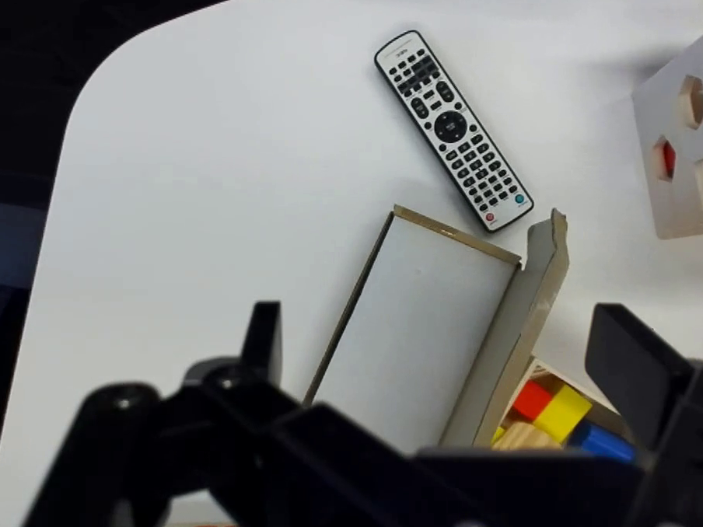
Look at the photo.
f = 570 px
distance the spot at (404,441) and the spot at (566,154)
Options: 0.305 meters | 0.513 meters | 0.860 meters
0.305 meters
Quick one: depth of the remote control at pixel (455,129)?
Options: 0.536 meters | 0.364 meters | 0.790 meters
0.536 meters
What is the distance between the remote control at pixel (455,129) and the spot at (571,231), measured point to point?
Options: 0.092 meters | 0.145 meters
0.145 meters
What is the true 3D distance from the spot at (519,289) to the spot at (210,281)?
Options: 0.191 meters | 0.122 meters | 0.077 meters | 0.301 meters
0.301 meters
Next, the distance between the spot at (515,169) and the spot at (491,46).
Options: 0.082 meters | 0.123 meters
0.123 meters
